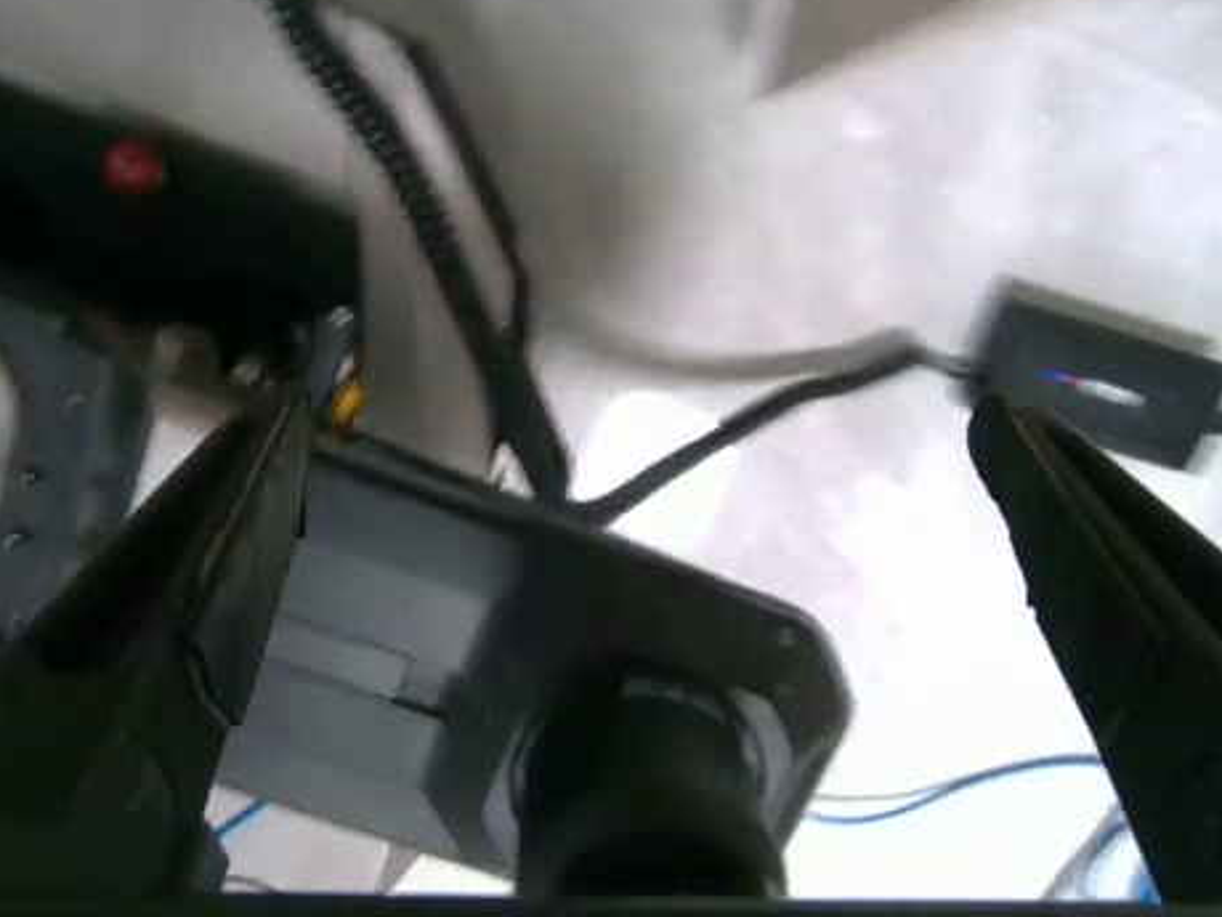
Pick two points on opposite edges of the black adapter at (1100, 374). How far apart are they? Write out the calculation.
True size ≈ 20.8 cm
Endpoints: (981, 335), (1218, 414)
Size in the image = √((1218 - 981)² + (414 - 335)²) = 250 px
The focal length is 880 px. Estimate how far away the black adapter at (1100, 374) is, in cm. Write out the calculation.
Distance from the camera = focal length · true size / size in the image = 880 · 20.8 / 250 = 73.2 cm
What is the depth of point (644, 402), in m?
0.78
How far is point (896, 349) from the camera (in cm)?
74.2
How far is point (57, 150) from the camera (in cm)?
47.4
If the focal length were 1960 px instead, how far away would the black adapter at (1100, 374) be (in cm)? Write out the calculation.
Distance from the camera = focal length · true size / size in the image = 1960 · 20.8 / 250 = 163.1 cm
